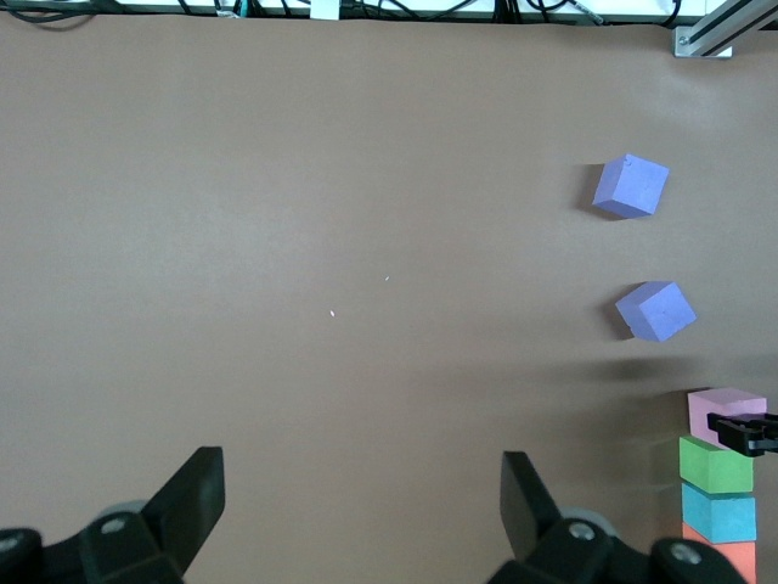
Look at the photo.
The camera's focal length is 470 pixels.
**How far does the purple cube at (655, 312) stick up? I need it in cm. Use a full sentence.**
In this pose, the height of the purple cube at (655, 312) is 6.3 cm.

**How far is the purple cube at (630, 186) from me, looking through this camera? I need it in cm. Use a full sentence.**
From the lens, the purple cube at (630, 186) is about 59.8 cm away.

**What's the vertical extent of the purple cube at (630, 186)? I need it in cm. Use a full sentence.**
The purple cube at (630, 186) rises 6.4 cm from the work surface.

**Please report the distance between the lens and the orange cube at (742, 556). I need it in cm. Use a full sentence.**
The camera sees the orange cube at (742, 556) at a depth of 62.5 cm.

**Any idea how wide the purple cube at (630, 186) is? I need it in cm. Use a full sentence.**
Edge to edge, the purple cube at (630, 186) spans 7.7 cm.

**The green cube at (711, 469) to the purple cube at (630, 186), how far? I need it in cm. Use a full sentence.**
A string stretched from the green cube at (711, 469) to the purple cube at (630, 186) would measure 38.7 cm.

